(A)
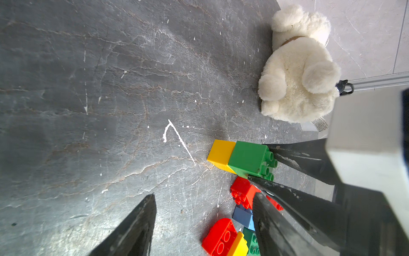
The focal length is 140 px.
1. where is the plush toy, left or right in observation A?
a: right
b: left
a: right
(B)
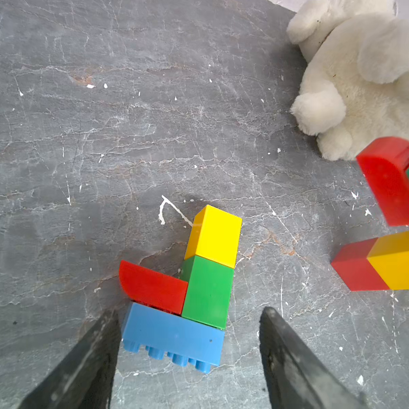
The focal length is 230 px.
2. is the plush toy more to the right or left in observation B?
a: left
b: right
b: right
